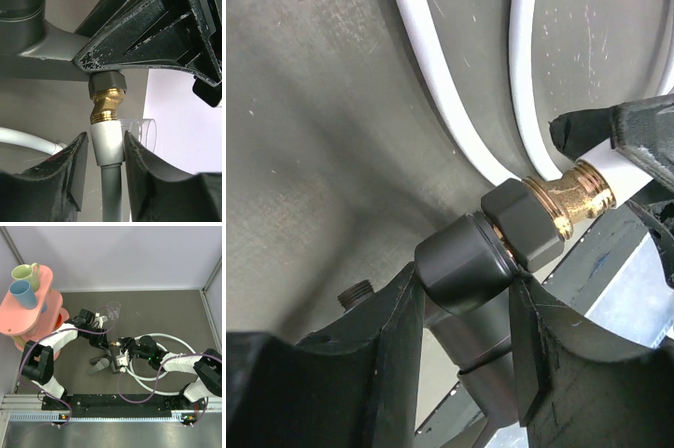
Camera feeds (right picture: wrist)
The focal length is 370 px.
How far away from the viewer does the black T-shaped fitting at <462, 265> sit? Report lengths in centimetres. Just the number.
12.2
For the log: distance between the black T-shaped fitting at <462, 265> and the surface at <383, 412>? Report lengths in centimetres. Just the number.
5.6
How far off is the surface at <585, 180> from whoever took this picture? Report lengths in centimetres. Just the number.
12.9
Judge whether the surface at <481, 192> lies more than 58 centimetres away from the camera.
Nope
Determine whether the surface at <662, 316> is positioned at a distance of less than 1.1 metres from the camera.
Yep
